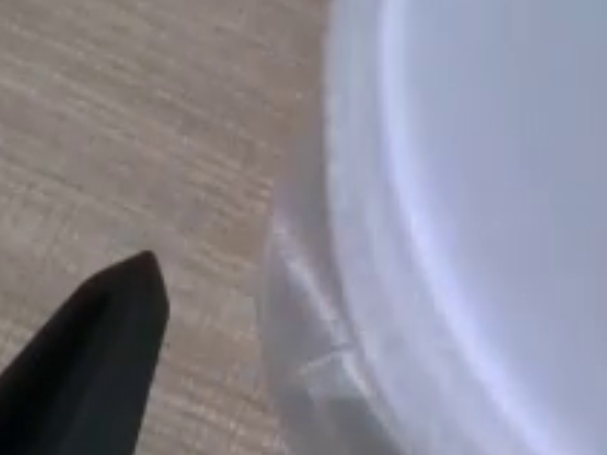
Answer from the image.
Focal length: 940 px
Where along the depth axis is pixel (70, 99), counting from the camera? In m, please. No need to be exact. I'd say 0.25 m.
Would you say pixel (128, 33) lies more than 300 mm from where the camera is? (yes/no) no
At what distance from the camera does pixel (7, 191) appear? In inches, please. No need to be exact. Around 10 in.
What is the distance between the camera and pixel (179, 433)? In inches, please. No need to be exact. The camera is 9 in from pixel (179, 433).
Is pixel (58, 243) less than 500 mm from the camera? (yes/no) yes
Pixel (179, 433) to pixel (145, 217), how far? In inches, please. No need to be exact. About 2 in, straight-line.
